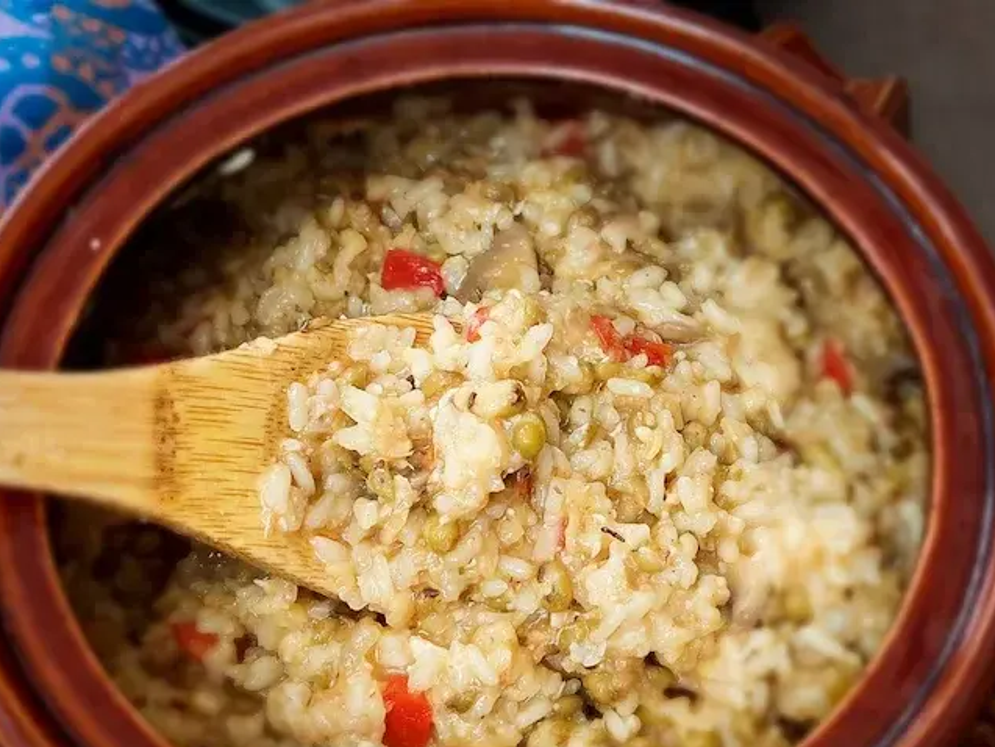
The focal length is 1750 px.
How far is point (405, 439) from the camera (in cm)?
30.4
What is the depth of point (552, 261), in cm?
32.9
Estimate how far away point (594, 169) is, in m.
0.334
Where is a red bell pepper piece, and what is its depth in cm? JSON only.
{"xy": [406, 716], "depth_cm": 30.3}
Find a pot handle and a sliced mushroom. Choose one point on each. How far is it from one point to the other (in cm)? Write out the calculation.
Pot handle: pixel (856, 88), depth ~ 33.9 cm
Sliced mushroom: pixel (502, 264), depth ~ 32.7 cm
Gap across the image ~ 7.8 cm
Depth gap = 33.9 - 32.7 = 1.2 cm
Straight-line distance = sqrt(gap across the image**2 + depth gap**2) = sqrt(7.8**2 + 1.2**2) = 7.9 cm
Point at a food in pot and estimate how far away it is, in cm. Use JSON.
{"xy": [522, 482], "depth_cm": 30.9}
